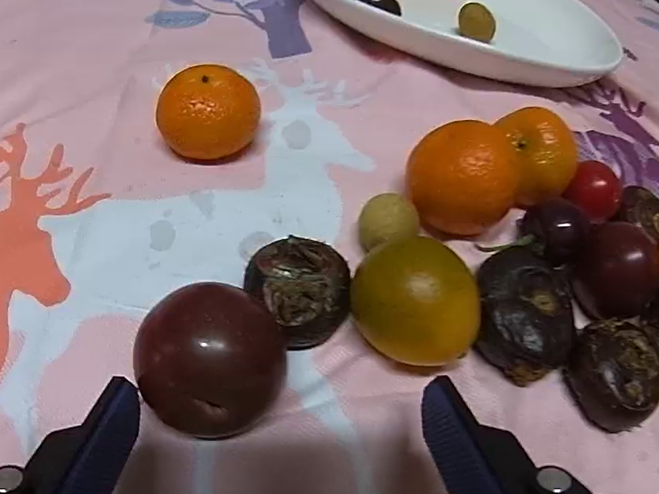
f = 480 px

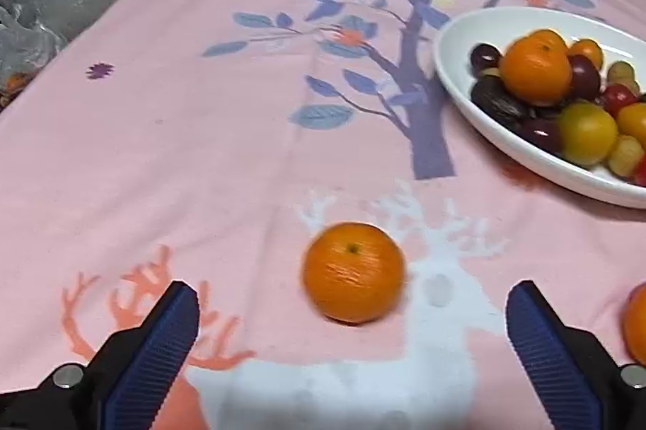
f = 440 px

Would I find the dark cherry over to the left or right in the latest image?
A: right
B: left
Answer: A
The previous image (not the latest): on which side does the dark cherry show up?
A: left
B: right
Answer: A
